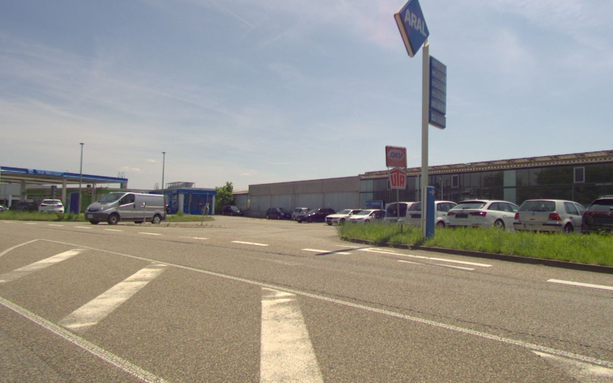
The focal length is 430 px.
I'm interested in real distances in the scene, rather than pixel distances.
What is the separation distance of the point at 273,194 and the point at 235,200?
11348 millimetres

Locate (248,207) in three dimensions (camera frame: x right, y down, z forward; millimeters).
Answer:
(-8498, 2276, 63921)

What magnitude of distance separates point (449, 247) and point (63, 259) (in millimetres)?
8820

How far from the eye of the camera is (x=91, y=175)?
63682mm

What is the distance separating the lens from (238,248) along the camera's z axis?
37.0 ft

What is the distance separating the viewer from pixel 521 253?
882cm

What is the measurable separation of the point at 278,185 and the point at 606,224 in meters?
46.5

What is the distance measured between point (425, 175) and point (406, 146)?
2.63 m

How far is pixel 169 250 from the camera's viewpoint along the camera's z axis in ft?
35.4

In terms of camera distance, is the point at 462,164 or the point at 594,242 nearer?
the point at 594,242

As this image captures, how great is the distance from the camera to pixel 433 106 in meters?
14.8

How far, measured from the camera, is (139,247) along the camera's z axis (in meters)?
11.6

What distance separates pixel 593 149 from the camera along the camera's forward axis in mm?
25968

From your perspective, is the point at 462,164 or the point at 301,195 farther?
the point at 301,195

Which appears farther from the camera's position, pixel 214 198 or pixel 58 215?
pixel 214 198

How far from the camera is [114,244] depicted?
12120 millimetres

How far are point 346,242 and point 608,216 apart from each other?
23.9 ft

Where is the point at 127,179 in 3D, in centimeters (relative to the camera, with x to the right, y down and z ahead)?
(-2829, -181, 6901)

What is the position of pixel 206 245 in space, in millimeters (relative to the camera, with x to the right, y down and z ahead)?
(-2729, 1441, 11927)

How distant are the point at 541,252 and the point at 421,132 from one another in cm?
653

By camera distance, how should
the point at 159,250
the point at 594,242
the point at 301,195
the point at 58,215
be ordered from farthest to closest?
1. the point at 301,195
2. the point at 58,215
3. the point at 159,250
4. the point at 594,242

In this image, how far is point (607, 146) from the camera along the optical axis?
25.3m

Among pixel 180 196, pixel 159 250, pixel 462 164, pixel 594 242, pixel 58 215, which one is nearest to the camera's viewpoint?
pixel 594 242
